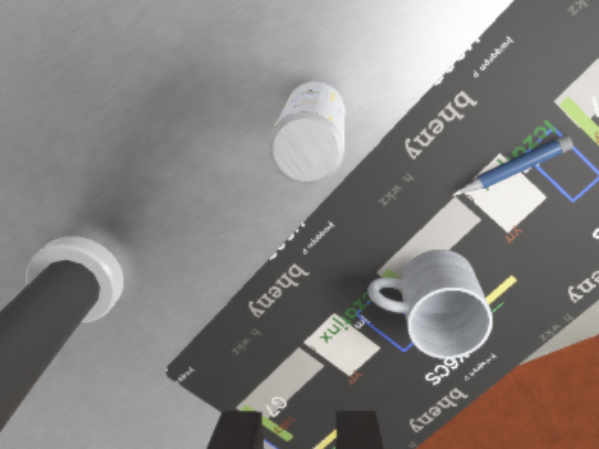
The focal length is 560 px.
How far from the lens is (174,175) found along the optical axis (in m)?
0.543

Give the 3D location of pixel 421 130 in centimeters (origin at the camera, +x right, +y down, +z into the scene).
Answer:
(11.3, -8.7, 50.3)

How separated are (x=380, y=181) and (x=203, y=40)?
20.4cm

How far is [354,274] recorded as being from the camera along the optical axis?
1.868 feet

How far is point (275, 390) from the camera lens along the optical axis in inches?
25.05

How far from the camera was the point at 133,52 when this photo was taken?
49.9 cm

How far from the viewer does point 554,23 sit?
0.456 meters

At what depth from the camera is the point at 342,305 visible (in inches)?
23.03

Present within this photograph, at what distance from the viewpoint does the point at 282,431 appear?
660mm

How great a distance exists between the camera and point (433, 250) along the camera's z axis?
0.550m

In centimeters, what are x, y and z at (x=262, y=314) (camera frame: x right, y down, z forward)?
(-3.8, 9.5, 59.7)

